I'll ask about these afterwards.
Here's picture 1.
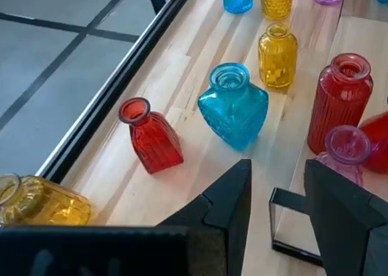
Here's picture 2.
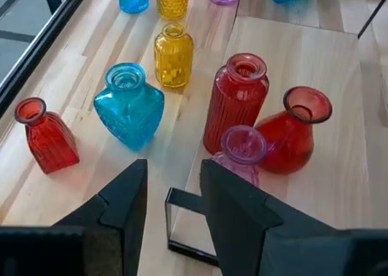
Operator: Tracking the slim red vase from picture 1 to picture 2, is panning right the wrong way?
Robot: yes
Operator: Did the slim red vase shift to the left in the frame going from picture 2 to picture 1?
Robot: no
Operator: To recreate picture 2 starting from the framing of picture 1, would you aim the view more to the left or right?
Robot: right
